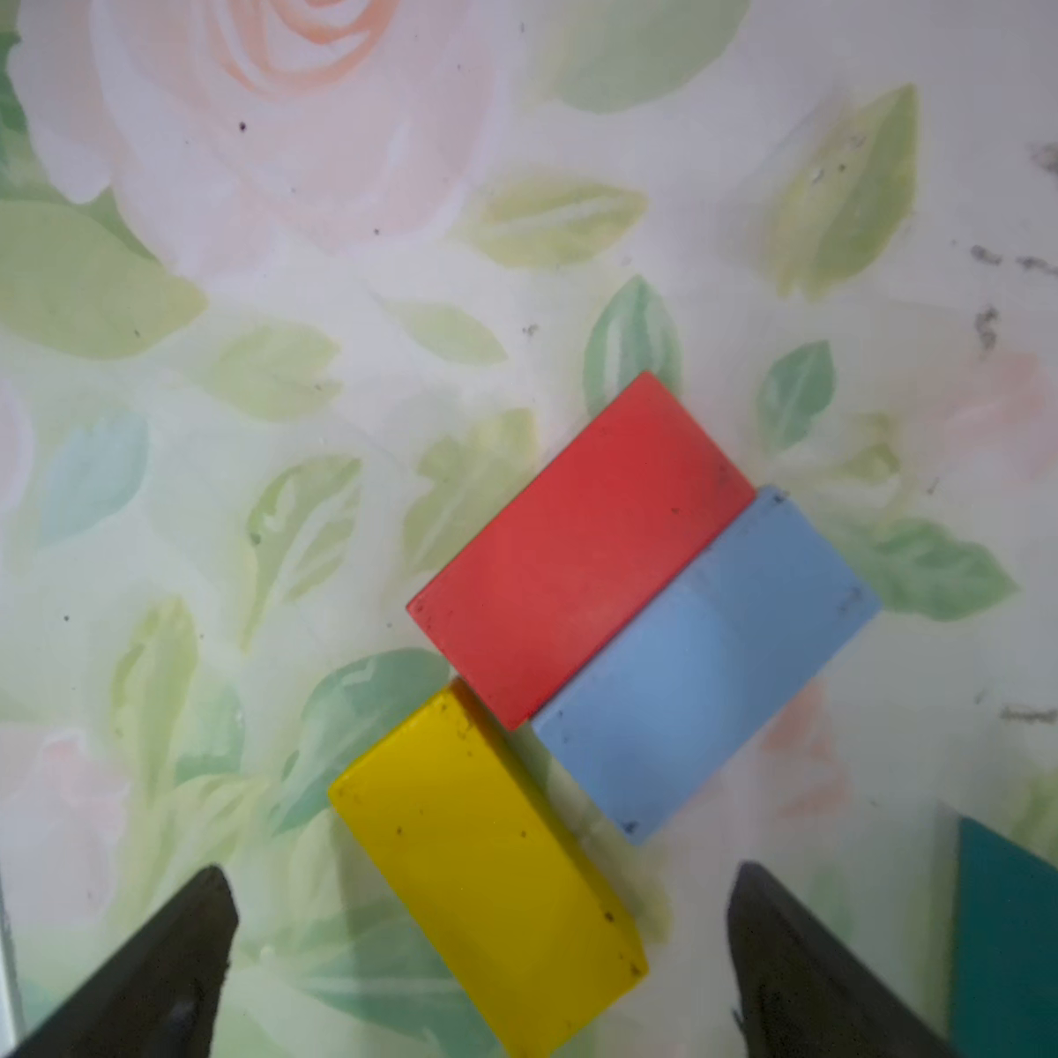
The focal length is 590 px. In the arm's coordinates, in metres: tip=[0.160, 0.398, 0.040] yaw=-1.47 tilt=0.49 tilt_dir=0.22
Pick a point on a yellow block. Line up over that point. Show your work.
Yellow block: at (525, 923)
Going straight down, the gripper lands at: (486, 851)
Error right in the image ≈ 0.007 m
Error up in the image ≈ -0.012 m
Image right, in the arm's axes = (cos(yaw), sin(yaw)) = (cos(-1.47), sin(-1.47)) = (0.101, -0.995)
Image up, in the arm's axes = (-sin(yaw), cos(yaw)) = (0.995, 0.101)
Move = error right × image right + error up × image up = 0.007 × (0.101, -0.995) + (-0.012) × (0.995, 0.101) = (-0.011, -0.008) m
Goal = tip + move = (0.160, 0.398) + (-0.011, -0.008) = (0.149, 0.390) m
Length of the move = √((-0.011)² + (-0.008)²) = 0.014 m
Lined up already (within 0.02 m)? 0.014 < 0.02, so yes
